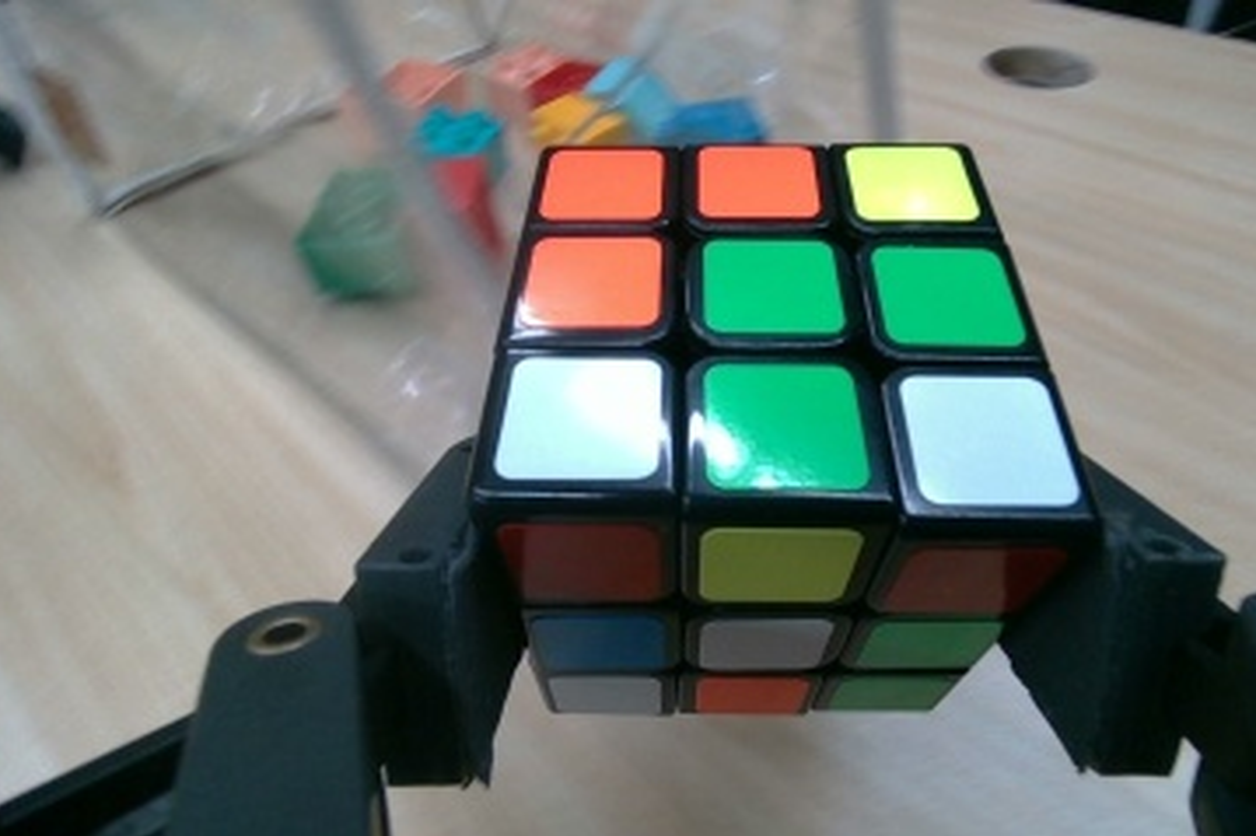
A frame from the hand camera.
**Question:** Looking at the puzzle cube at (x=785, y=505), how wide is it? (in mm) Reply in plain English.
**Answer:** In reality, the puzzle cube at (x=785, y=505) is 57mm wide.

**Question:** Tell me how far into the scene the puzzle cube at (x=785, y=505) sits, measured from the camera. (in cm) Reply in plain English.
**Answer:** Along the camera's viewing axis, the puzzle cube at (x=785, y=505) is 6.9cm out.

